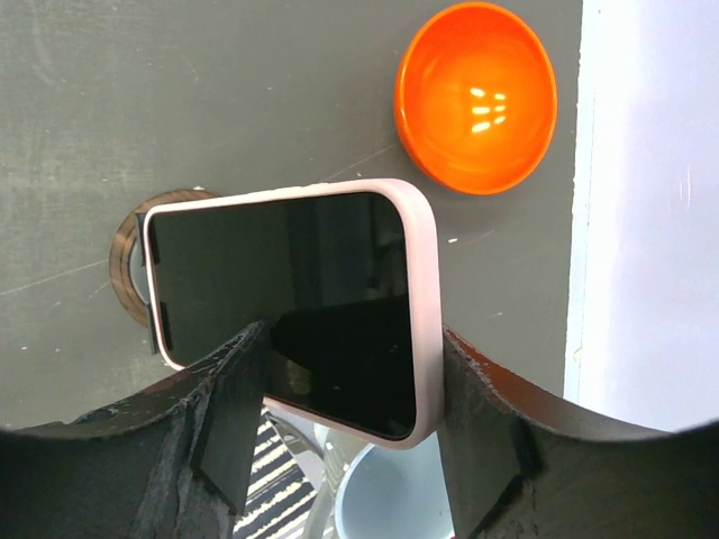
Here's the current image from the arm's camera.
1. Figure out whether the point at column 462, row 175 or the phone at column 292, row 292 is nearer the camera.
The phone at column 292, row 292
2. Work out whether the point at column 607, row 392 or the point at column 282, row 384 is the more distant one.
The point at column 607, row 392
3. The phone at column 292, row 292 and the point at column 556, row 348: distance?
320 millimeters
4. Need to know the nearer one: the point at column 427, row 350 or the point at column 556, row 348.
The point at column 427, row 350
